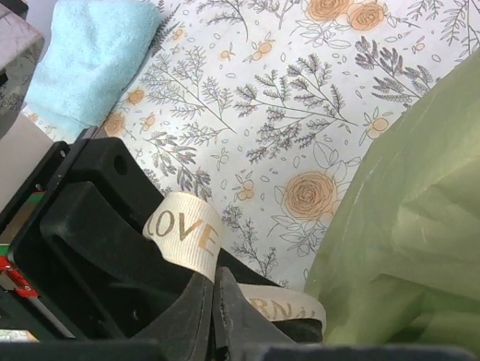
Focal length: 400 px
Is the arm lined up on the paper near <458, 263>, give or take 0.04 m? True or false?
False.
